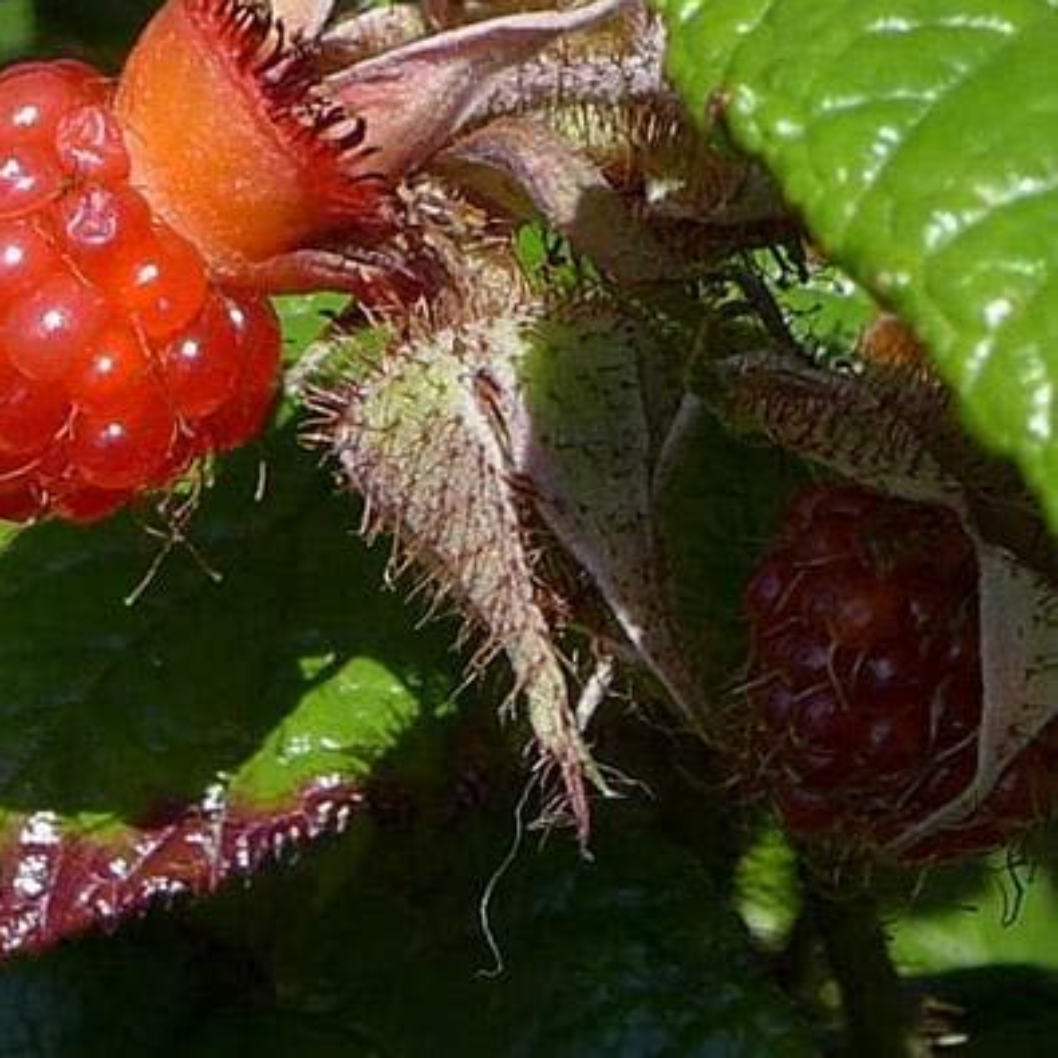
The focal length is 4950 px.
End to end, the hairy sepal at (520, 491) spans about 1.9cm.
The estimated distance from the red raspberry at (60, 309) to the hairy sepal at (520, 491) is 1.7cm.
